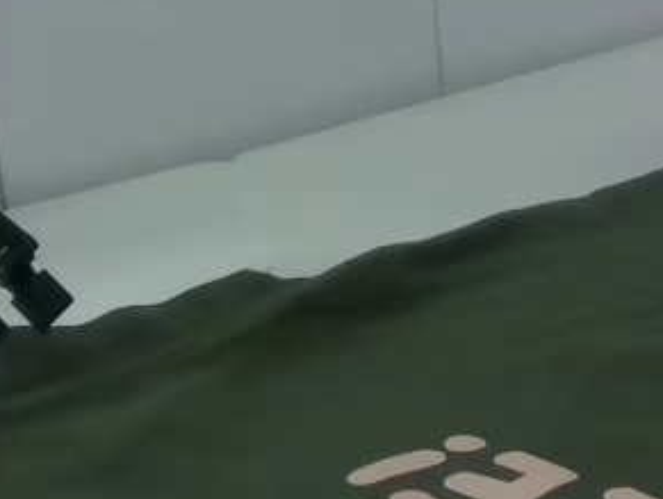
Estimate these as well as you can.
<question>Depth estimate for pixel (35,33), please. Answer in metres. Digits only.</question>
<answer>0.921</answer>
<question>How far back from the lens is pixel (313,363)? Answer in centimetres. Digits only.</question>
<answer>55.1</answer>
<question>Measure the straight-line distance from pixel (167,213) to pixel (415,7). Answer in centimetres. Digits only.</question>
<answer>35.0</answer>
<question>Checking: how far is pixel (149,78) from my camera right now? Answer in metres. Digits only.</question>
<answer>0.977</answer>
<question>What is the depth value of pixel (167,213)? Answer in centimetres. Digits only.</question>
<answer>84.7</answer>
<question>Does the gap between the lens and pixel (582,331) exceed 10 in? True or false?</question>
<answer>True</answer>
